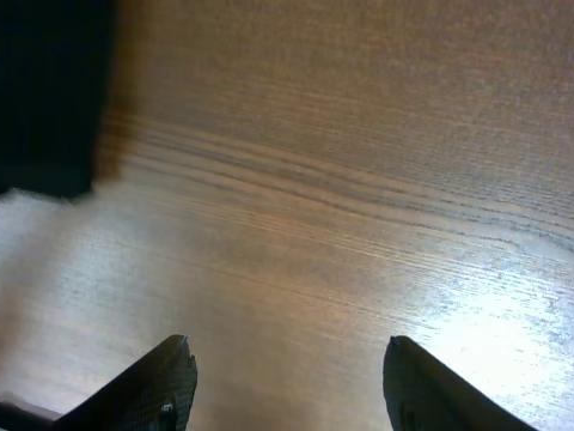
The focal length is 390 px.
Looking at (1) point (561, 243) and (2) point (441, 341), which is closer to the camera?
(1) point (561, 243)

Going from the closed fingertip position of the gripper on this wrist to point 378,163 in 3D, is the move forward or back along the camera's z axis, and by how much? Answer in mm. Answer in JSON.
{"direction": "forward", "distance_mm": 147}

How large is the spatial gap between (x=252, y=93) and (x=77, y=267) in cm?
21.8

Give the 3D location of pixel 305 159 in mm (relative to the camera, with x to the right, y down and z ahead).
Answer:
(12, -36, 252)

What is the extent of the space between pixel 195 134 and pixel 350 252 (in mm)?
133

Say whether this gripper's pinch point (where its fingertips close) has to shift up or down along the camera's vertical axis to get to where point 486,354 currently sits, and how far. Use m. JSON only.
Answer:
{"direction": "down", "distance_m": 0.064}

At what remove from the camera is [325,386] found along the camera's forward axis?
317 millimetres

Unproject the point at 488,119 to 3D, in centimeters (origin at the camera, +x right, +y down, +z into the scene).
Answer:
(11.5, -5.5, 21.9)

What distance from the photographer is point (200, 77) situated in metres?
0.25

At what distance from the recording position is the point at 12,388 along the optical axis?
41.8cm

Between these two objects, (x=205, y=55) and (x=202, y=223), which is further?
(x=202, y=223)

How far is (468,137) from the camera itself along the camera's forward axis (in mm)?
225

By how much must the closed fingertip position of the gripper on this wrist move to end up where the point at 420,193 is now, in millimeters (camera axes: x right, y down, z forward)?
(84, -48, 148)

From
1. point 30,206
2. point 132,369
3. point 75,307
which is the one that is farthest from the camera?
point 75,307

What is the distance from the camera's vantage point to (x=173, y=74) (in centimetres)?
25.1

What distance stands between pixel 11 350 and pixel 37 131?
264 mm

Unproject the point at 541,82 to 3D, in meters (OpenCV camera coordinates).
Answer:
(0.137, -0.072, 0.207)

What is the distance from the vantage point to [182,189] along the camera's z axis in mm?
280

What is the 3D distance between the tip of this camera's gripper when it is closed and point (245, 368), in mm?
256

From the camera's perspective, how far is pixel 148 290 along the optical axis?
1.056 feet

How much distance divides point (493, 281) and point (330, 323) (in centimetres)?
11.6

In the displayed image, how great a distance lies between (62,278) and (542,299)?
14.74 inches

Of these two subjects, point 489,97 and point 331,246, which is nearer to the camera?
point 489,97

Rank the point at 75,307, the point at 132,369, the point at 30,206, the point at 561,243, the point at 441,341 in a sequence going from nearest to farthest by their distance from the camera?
the point at 132,369 < the point at 561,243 < the point at 441,341 < the point at 30,206 < the point at 75,307

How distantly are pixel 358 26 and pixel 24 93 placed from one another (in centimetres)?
21.6

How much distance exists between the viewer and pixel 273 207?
0.27 metres

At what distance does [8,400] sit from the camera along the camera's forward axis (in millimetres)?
429
